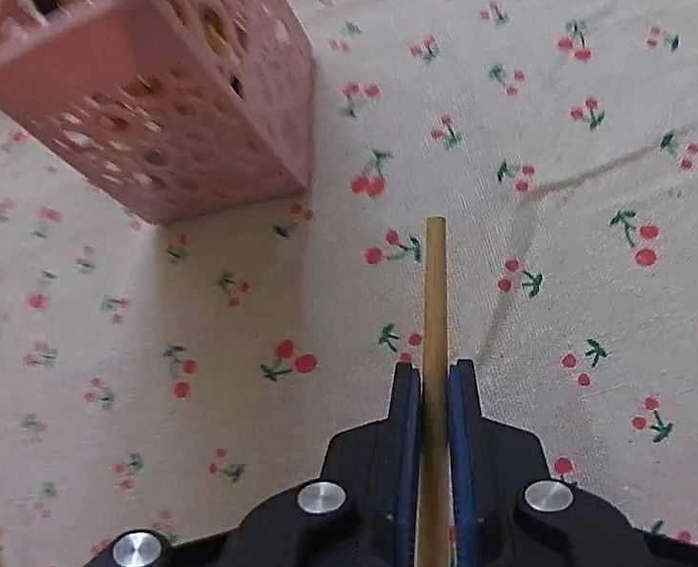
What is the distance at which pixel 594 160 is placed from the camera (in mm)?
168

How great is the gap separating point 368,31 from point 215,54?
0.308 ft

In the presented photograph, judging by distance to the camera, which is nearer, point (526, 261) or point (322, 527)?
point (322, 527)

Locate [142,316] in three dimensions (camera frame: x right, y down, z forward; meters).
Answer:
(-0.076, 0.013, 0.208)

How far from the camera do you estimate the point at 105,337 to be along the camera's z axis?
21.0cm

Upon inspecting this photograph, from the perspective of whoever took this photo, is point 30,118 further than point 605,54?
No

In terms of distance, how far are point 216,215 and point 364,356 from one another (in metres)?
0.079

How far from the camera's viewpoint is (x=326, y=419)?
170 millimetres

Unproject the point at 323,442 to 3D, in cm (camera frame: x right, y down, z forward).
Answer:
(-0.8, 4.6, 16.8)

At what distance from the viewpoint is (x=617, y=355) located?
148 mm

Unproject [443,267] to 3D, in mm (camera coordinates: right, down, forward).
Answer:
(22, -4, 140)

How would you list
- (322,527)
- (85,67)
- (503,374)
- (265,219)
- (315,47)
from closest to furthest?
(322,527)
(85,67)
(503,374)
(265,219)
(315,47)

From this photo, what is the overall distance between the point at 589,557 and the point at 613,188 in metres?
0.127

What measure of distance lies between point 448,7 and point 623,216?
11.0 centimetres

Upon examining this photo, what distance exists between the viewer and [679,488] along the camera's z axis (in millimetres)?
130

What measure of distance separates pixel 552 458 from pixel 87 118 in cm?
15.8

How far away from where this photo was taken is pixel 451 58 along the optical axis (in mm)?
200

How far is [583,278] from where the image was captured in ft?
0.518

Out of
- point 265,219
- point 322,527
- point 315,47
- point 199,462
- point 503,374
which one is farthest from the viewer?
point 315,47

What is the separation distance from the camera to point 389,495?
0.269 feet

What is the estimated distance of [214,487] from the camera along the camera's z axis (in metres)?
0.175

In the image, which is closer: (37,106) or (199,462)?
(37,106)

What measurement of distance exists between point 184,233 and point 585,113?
0.481ft
